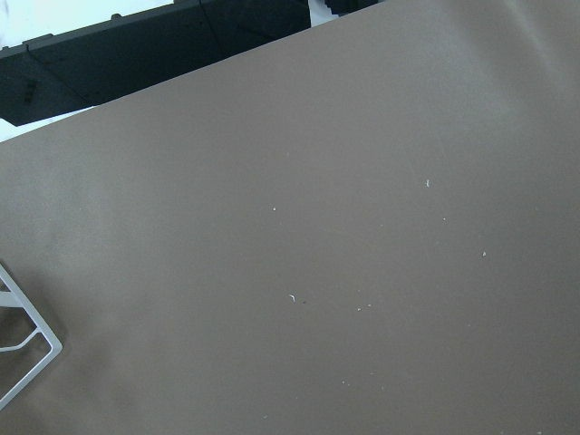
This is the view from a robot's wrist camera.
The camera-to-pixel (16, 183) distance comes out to 45.2 cm.
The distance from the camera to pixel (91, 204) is 43.5 cm.
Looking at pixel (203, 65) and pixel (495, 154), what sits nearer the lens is pixel (495, 154).
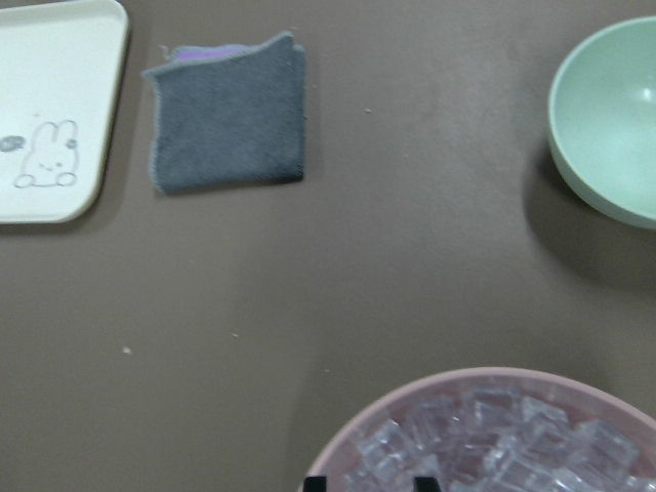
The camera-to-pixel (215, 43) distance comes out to 41.7 cm.
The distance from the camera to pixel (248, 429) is 31.3 cm.
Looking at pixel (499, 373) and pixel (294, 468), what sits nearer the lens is pixel (499, 373).
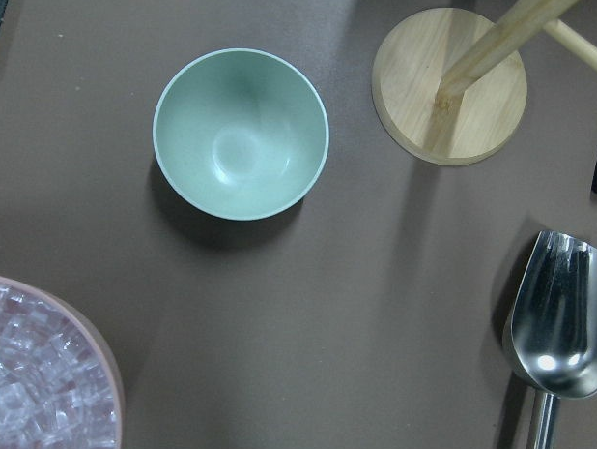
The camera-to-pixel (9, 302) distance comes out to 29.9 cm.
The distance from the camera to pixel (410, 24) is 41.4 cm.
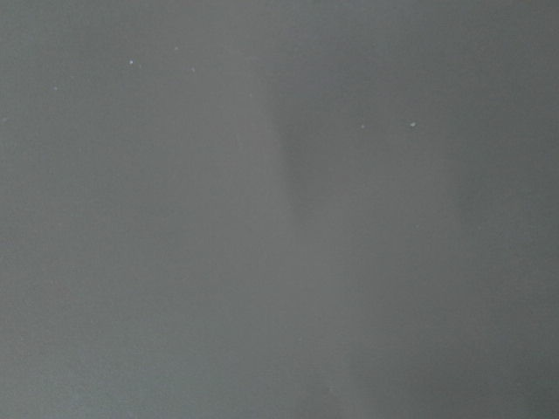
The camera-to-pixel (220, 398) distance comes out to 23.8 cm.
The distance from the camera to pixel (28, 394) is 22.9 cm.
